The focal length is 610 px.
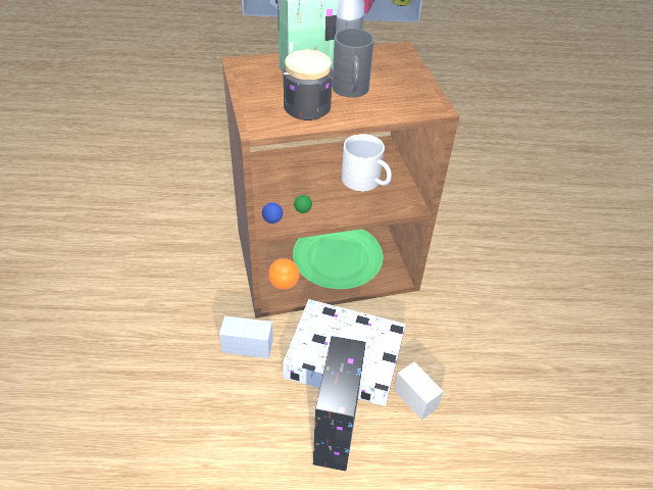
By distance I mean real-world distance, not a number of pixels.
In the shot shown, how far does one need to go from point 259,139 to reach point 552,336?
0.82 m

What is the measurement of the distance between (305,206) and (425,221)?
0.27 meters

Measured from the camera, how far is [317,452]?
44.04 inches

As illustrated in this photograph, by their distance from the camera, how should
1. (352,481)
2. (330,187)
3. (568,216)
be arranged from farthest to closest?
1. (568,216)
2. (330,187)
3. (352,481)

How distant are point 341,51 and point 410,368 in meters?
0.63

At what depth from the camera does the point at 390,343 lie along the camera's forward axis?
1.29 meters

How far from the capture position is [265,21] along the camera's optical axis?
2.39 m

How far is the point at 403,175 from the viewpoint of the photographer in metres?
1.37

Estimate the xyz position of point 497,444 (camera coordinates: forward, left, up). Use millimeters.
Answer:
(1203, -338, -395)

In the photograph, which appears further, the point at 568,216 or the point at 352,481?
the point at 568,216

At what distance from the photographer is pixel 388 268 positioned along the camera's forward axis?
58.83 inches

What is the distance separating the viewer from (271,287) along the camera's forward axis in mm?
1441

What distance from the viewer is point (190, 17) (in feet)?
7.84

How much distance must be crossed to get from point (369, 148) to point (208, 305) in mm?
517

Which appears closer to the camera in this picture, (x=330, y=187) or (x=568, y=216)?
(x=330, y=187)

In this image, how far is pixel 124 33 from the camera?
2286 millimetres

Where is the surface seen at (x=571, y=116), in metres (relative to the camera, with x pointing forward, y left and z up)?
(2.007, -0.811, 0.423)

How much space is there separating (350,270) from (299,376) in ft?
1.06

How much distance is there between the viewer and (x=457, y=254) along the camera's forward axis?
155.6 cm

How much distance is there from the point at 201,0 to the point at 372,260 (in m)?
1.58

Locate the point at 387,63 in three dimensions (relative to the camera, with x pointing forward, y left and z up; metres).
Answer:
(1.228, -0.123, 0.366)

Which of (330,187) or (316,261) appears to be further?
(316,261)

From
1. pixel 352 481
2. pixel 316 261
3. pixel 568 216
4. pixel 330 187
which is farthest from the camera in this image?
pixel 568 216
